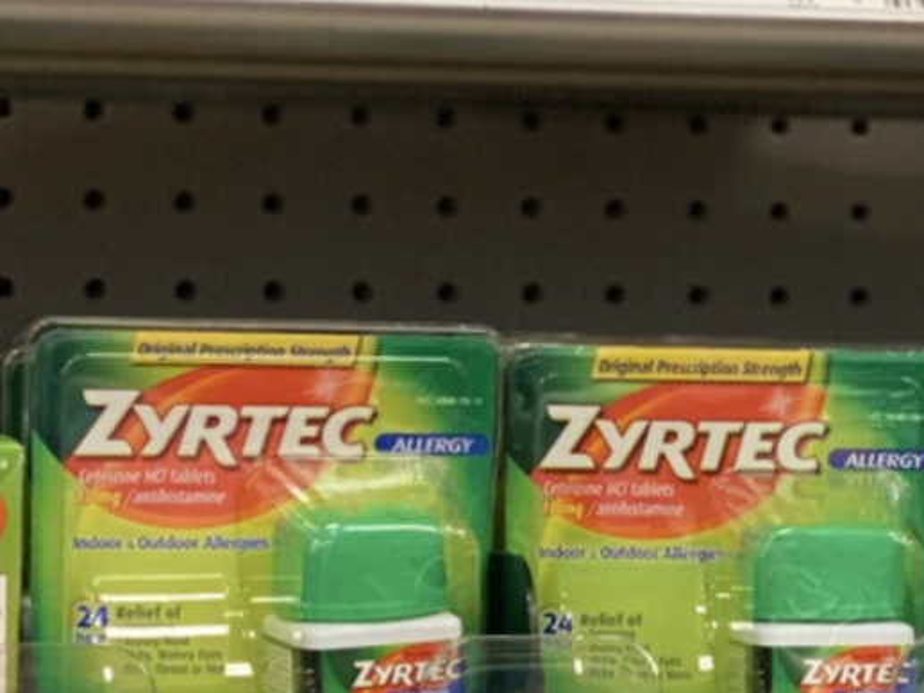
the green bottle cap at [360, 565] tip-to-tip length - 0.045 meters.
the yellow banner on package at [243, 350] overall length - 0.065 meters.
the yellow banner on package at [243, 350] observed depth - 1.017 meters.
